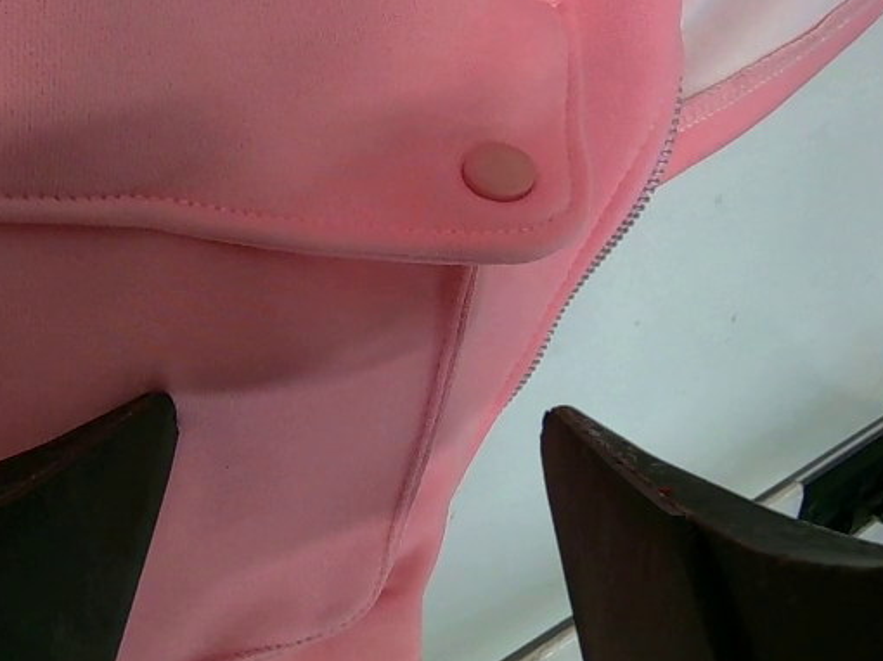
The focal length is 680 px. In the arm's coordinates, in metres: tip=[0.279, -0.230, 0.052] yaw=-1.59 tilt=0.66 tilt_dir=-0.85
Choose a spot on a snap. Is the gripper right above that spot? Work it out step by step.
Snap: at (499, 172)
Going straight down, the gripper lands at: (321, 382)
Gap right in the picture ≈ 0.034 m
Gap up in the picture ≈ 0.050 m
Picture right, in the arm's axes = (cos(yaw), sin(yaw)) = (cos(-1.59), sin(-1.59)) = (-0.019, -1.000)
Picture up, in the arm's axes = (-sin(yaw), cos(yaw)) = (1.000, -0.019)
Move = gap right · picture right + gap up · picture up = 0.034 · (-0.019, -1.000) + 0.050 · (1.000, -0.019) = (0.049, -0.035) m
Goal = tip + move = (0.279, -0.230) + (0.049, -0.035) = (0.328, -0.265) m
Length of the move = √(0.049² + (-0.035)²) = 0.060 m
Lined up (within 0.02 m)? 0.060 ≥ 0.02, so no
